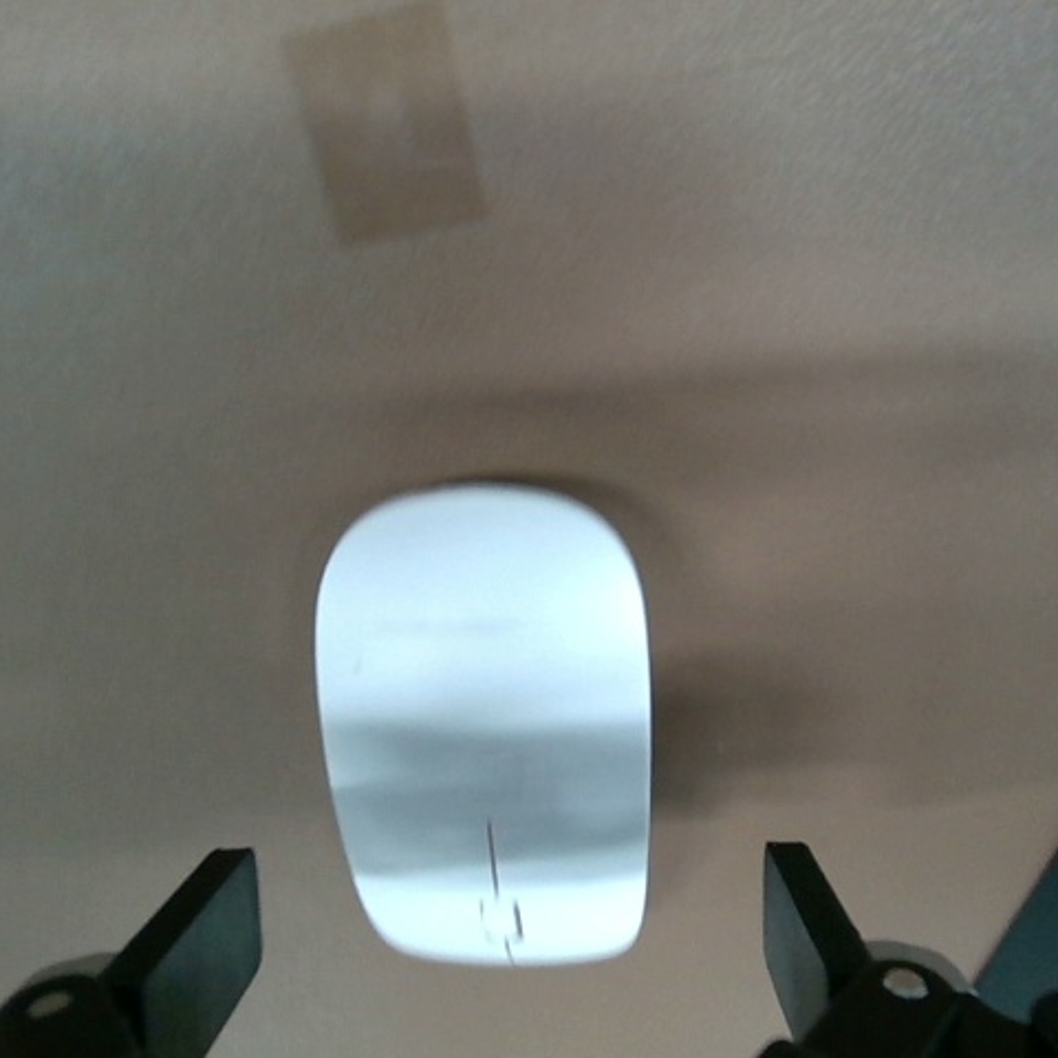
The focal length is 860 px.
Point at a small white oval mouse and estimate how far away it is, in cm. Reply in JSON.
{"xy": [486, 721], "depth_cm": 15.1}
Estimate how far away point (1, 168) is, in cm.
13.3
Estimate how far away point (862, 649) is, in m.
0.166
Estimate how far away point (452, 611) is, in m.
0.147
